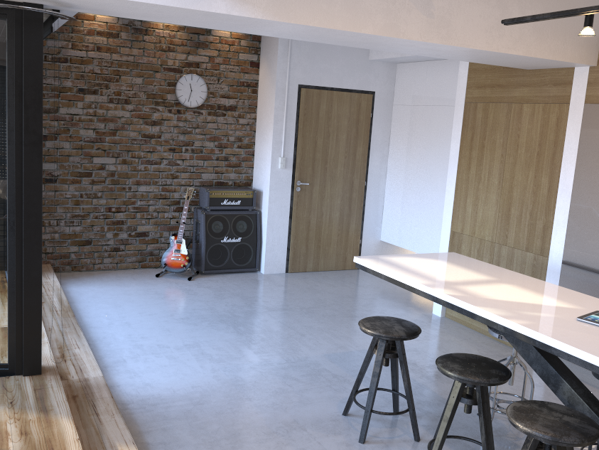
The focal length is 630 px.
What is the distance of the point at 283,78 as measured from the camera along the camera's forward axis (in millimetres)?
6804

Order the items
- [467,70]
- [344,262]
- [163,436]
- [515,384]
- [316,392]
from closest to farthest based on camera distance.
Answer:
[163,436], [316,392], [515,384], [467,70], [344,262]

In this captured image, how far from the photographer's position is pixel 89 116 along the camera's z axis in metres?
6.38

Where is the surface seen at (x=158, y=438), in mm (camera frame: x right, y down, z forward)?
(-759, 1154, 3381)

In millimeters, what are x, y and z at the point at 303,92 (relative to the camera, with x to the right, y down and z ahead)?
(46, -1462, 6929)

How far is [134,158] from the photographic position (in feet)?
21.9

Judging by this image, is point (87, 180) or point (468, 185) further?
point (87, 180)

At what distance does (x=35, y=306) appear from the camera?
3506mm

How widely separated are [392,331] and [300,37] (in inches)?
74.1

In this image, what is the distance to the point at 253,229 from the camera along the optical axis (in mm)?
7094

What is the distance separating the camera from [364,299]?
6.40m

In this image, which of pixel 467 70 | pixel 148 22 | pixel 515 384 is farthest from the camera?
pixel 148 22

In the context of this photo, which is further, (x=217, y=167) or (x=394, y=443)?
(x=217, y=167)

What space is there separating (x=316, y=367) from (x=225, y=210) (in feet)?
9.49

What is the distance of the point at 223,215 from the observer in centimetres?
693

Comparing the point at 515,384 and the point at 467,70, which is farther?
the point at 467,70

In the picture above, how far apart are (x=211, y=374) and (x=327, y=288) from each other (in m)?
2.63

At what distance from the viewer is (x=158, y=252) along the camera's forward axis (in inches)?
275

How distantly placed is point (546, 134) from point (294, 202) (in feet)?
9.85

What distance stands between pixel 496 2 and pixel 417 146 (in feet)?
10.4

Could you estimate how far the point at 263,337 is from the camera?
5076mm

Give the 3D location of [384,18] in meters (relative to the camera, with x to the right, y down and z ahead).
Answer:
(0.49, -1.18, 3.64)

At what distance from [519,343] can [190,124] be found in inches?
181
